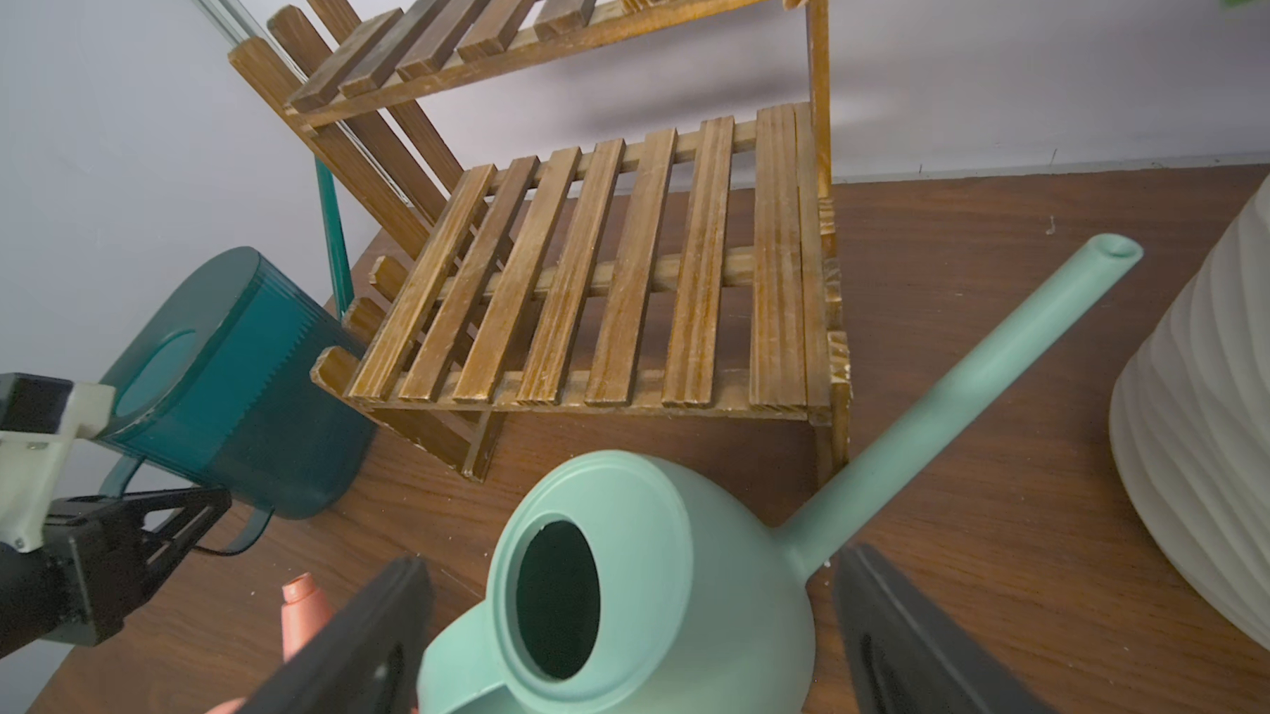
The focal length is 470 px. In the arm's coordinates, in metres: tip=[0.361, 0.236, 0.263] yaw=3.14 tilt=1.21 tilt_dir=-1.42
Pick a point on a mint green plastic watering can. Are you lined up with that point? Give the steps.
Mint green plastic watering can: pixel (644, 620)
Spot straight below the gripper: (722, 653)
Gap right in the image ≈ -0.019 m
Gap up in the image ≈ 0.006 m
Image right, in the arm's axes = (cos(yaw), sin(yaw)) = (cos(3.14), sin(3.14)) = (-1.000, 0.002)
Image up, in the arm's axes = (-sin(yaw), cos(yaw)) = (-0.002, -1.000)
Move = gap right · image right + gap up · image up = -0.019 · (-1.000, 0.002) + 0.006 · (-0.002, -1.000) = (0.019, -0.006) m
Goal = tip + move = (0.361, 0.236) + (0.019, -0.006) = (0.380, 0.230) m
Distance to move = √(0.019² + (-0.006)²) = 0.01992 m
Lined up (within 0.02 m)? 0.01992 < 0.02, so yes
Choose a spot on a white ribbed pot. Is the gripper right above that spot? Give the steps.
White ribbed pot: pixel (1169, 439)
Spot straight below the gripper: (722, 653)
Gap right in the image ≈ 0.200 m
Gap up in the image ≈ 0.076 m
Image right, in the arm's axes = (cos(yaw), sin(yaw)) = (cos(3.14), sin(3.14)) = (-1.000, 0.002)
Image up, in the arm's axes = (-sin(yaw), cos(yaw)) = (-0.002, -1.000)
Move = gap right · image right + gap up · image up = 0.200 · (-1.000, 0.002) + 0.076 · (-0.002, -1.000) = (-0.200, -0.076) m
Goal = tip + move = (0.361, 0.236) + (-0.200, -0.076) = (0.161, 0.160) m
Distance to move = √((-0.200)² + (-0.076)²) = 0.214 m
Lined up (within 0.02 m)? 0.214 ≥ 0.02, so no
